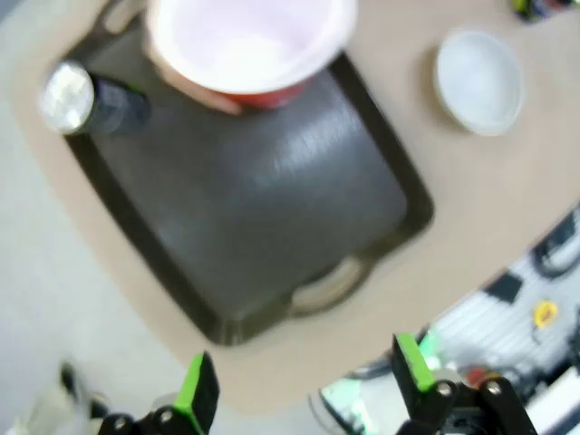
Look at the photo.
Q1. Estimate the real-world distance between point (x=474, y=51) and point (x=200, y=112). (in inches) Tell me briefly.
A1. About 12.1 in apart.

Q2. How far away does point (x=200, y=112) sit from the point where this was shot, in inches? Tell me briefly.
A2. About 12.1 in from the camera.

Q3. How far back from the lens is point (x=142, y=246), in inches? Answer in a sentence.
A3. The camera is 12.6 in from point (x=142, y=246).

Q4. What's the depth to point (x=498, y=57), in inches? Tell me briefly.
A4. Looks like 11.2 in.

